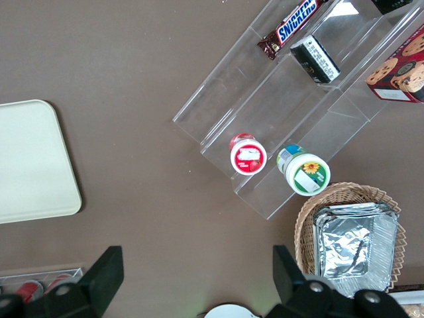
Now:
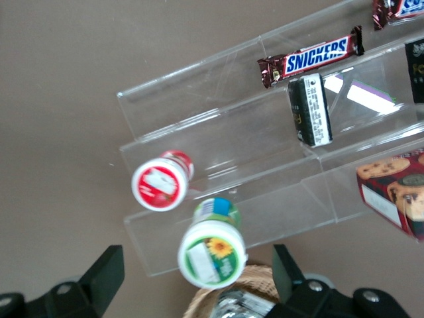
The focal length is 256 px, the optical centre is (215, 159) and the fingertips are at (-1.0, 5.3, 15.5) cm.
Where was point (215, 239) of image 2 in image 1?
[306, 164]
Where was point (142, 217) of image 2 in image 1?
[246, 183]
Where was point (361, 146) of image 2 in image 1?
[362, 64]
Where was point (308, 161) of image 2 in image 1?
[331, 93]
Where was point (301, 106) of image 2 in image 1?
[309, 61]
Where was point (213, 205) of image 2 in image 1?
[287, 151]
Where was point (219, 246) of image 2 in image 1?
[310, 166]
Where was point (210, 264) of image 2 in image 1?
[310, 179]
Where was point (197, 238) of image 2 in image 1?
[296, 168]
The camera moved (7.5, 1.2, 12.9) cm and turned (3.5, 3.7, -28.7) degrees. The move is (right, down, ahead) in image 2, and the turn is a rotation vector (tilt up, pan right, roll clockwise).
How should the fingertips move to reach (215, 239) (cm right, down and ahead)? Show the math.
Same point in image 1: (306, 164)
Lens distortion: small
With the camera's turn undone = (306, 164) rotated by (-3.5, -3.7, 28.7) degrees = (272, 217)
Parallax in x = 272 - 215 = 57 px
Pixels from centre = 272 - 215 = 57 px
Depth = (focal length · move right - pixels from centre · move ahead) / parallax = (256 · 7.5 - 57 · 12.9) / 57 = (1920 - 735.3) / 57 = 1184.7 / 57 = 20.8 cm
Right of the camera = (x - centre x) · depth / focal length = (215 - 215) · 20.8 / 256 = 0.0 cm
Down from the camera = (y - centre y) · depth / focal length = (239 - 159) · 20.8 / 256 = 6.5 cm
Offset = (right, down, depth) - fingertips = (0.0, 6.5, 20.8) - (-1.0, 5.3, 15.5) = (1.0, 1.2, 5.3) cm
Between the fingers? no
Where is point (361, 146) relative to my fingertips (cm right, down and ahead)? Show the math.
Same point in image 1: (362, 64)
Lens distortion: small
With the camera's turn undone = (362, 64) rotated by (-3.5, -3.7, 28.7) degrees = (362, 158)
Parallax in y = 158 - 146 = 12 px
Pixels from centre = 158 - 159 = -1 px
Depth = (focal length · move down - pixels from centre · move ahead) / parallax = (256 · 1.2 - (-1) · 12.9) / 12 = (307.2 - (-12.9)) / 12 = 320.1 / 12 = 26.7 cm
Right of the camera ≈ 15.4 cm
Down from the camera ≈ -1.3 cm
Offset = (right, down, depth) - fingertips = (15.4, -1.3, 26.7) - (-1.0, 5.3, 15.5) = (16.4, -6.6, 11.2) cm
Between the fingers? no
